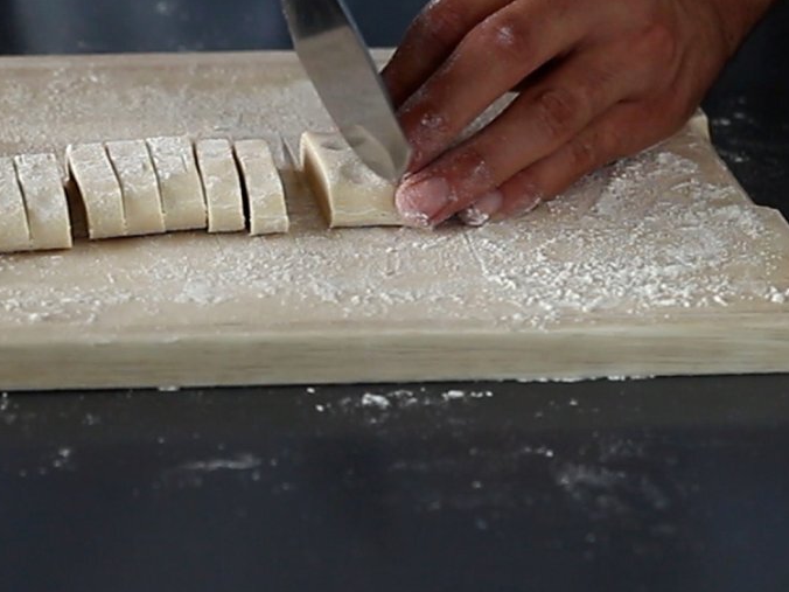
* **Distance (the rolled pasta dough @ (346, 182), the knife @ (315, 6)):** 0.068 m.
